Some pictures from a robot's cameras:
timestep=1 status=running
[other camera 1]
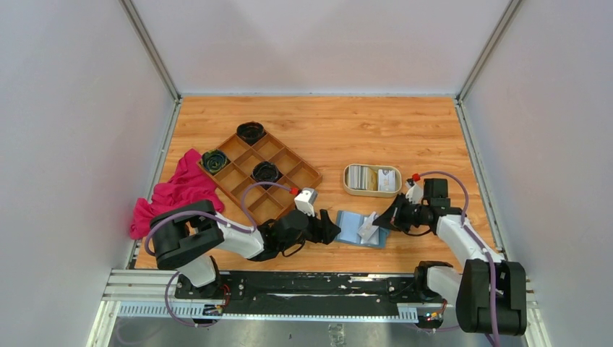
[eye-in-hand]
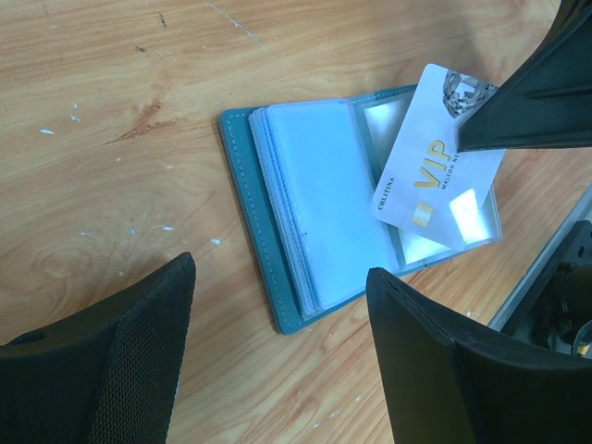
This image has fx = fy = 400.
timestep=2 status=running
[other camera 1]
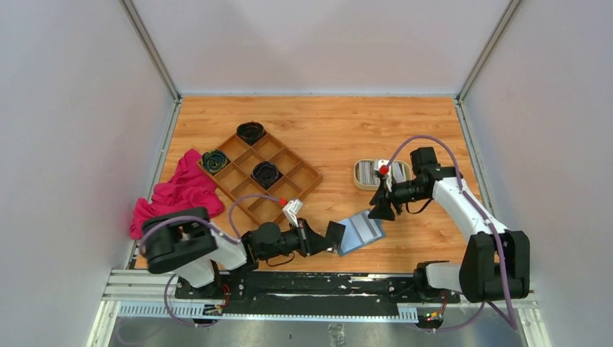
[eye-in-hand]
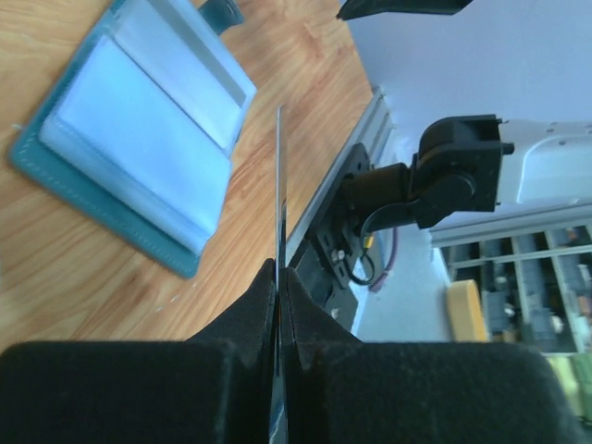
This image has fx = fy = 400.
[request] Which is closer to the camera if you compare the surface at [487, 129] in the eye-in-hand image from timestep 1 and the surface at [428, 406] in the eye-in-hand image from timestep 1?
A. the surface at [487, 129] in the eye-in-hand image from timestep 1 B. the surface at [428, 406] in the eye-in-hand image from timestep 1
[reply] B.
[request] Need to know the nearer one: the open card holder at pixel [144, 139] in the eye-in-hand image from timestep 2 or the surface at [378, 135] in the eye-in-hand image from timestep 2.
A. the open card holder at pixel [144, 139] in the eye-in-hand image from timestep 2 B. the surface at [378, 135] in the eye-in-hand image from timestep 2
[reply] A.
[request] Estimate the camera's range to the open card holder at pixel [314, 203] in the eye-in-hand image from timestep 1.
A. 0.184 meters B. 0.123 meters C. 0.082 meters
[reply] A.
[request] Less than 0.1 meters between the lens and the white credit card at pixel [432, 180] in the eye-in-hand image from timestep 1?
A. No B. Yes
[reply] A.
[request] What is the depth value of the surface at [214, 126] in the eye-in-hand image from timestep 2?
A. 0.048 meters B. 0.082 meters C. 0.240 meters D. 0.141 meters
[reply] C.
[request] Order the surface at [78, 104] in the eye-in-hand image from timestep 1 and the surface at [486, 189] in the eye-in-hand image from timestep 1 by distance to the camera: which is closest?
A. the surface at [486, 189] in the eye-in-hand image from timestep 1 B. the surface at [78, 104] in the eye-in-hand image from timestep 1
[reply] B.
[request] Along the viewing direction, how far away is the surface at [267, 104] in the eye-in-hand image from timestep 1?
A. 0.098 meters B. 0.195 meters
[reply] B.
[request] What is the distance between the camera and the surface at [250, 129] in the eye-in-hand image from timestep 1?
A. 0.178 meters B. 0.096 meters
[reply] A.
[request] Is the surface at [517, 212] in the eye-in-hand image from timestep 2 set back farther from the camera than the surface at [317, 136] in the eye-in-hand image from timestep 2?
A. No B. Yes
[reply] B.
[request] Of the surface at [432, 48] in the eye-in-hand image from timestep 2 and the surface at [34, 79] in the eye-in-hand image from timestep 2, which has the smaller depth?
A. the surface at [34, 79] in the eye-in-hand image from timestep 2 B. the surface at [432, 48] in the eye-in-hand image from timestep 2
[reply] A.
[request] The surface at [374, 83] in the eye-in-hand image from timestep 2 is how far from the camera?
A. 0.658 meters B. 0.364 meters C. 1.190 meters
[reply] A.
